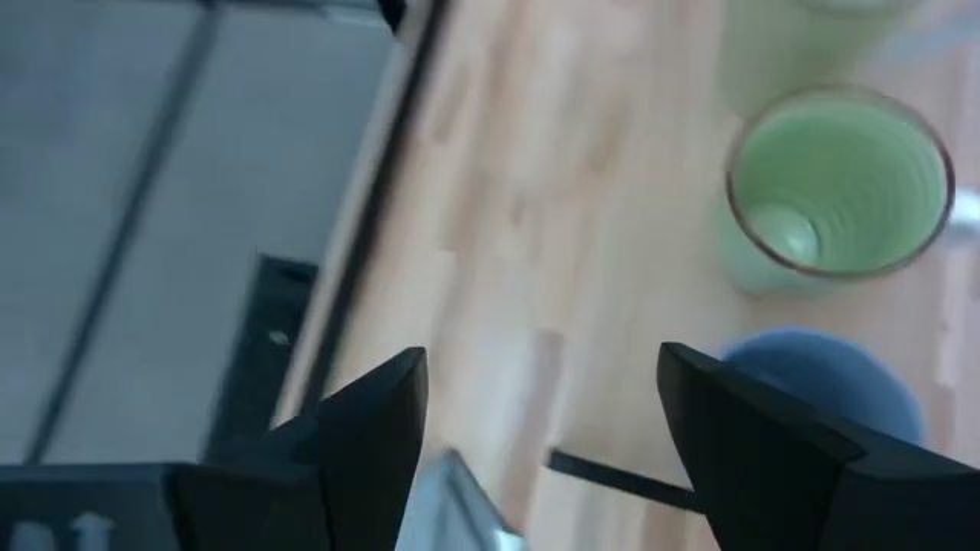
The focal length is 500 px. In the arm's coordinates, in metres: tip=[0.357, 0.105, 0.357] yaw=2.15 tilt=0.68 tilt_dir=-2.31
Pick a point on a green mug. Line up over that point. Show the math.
Green mug: at (801, 184)
Spot straight below the gripper: (589, 418)
Offset right in the image ≈ 0.144 m
Offset up in the image ≈ 0.135 m
Image right, in the arm's axes = (cos(yaw), sin(yaw)) = (cos(2.15), sin(2.15)) = (-0.547, 0.837)
Image up, in the arm's axes = (-sin(yaw), cos(yaw)) = (-0.837, -0.547)
Move = offset right * image right + offset up * image up = 0.144 * (-0.547, 0.837) + 0.135 * (-0.837, -0.547) = (-0.192, 0.047) m
New position = tip + move = (0.357, 0.105) + (-0.192, 0.047) = (0.165, 0.152) m
Length of the move = sqrt((-0.192)^2 + 0.047^2) = 0.198 m
Lined up before moving (within 0.02 m)? 0.198 >= 0.02, so no
